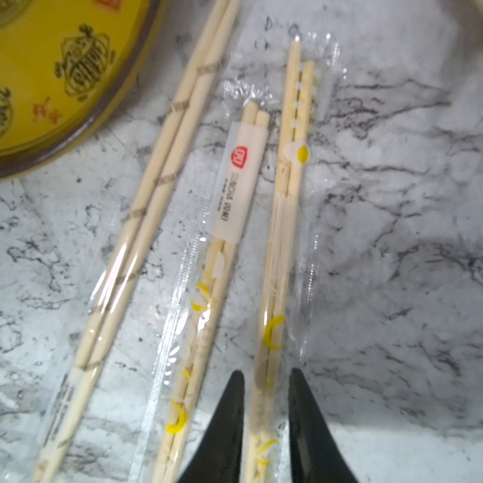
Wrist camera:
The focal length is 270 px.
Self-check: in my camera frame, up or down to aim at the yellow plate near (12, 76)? up
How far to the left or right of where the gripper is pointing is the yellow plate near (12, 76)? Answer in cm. left: 9.2
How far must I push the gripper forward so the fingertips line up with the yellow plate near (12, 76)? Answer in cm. 4.7
